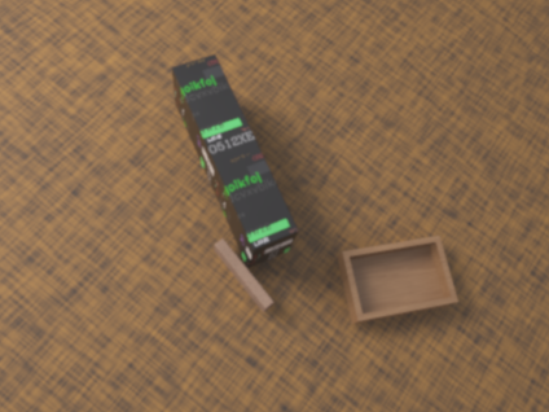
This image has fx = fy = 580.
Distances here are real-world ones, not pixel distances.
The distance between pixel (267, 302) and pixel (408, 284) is 19.1 centimeters.
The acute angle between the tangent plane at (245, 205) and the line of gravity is 90 degrees.
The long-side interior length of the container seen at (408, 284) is 11.9 centimeters.
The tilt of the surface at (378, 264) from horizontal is 0 degrees.
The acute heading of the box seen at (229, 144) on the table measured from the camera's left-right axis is 66 degrees.
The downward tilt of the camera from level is 70 degrees.
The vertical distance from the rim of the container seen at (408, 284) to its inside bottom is 2.4 centimeters.
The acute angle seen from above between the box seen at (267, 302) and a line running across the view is 51 degrees.
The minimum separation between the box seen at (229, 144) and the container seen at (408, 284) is 6.6 centimeters.
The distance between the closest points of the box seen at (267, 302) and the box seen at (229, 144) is 0.6 centimeters.
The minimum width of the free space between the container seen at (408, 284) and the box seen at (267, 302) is 9.7 centimeters.
